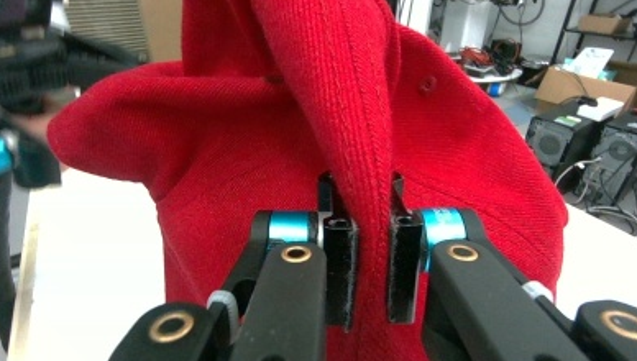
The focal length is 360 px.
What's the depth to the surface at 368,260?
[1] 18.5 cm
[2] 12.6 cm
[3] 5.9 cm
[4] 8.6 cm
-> 4
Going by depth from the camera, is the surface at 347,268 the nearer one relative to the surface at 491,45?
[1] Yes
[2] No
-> 1
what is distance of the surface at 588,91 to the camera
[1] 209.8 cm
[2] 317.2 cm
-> 1
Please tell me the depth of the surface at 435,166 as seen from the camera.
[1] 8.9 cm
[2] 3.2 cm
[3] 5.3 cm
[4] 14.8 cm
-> 4
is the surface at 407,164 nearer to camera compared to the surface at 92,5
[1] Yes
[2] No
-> 1
